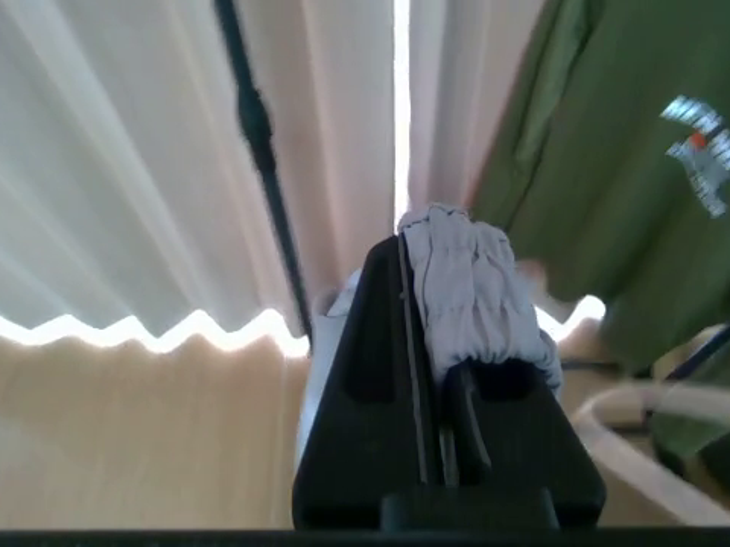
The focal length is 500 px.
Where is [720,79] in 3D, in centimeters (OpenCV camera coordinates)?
(33.2, -18.1, 45.2)

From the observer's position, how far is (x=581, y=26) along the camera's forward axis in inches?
21.01

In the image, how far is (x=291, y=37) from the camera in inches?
25.60

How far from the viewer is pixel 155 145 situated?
75.5 centimetres

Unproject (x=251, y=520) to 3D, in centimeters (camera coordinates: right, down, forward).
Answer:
(-23.5, 51.6, 104.3)

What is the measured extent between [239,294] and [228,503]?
45.4cm

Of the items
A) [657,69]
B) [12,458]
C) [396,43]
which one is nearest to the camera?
[657,69]

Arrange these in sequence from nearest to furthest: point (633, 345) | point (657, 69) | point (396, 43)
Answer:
point (657, 69)
point (396, 43)
point (633, 345)

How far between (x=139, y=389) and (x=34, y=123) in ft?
2.280

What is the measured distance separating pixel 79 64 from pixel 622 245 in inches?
29.14

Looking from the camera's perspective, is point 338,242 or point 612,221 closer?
point 612,221

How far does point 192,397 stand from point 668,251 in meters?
1.046

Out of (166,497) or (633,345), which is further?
(166,497)

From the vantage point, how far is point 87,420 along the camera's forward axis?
1203 millimetres

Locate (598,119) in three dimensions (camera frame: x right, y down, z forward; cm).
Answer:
(27.5, -18.2, 57.7)

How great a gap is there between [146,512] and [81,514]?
14.8 cm

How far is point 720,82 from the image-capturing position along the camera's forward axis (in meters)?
0.453

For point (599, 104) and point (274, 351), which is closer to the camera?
point (599, 104)

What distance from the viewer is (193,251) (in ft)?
3.177

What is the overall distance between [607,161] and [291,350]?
34.60 inches

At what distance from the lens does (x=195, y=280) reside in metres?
1.063

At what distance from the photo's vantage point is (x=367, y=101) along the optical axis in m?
0.693

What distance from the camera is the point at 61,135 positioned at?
2.588 feet
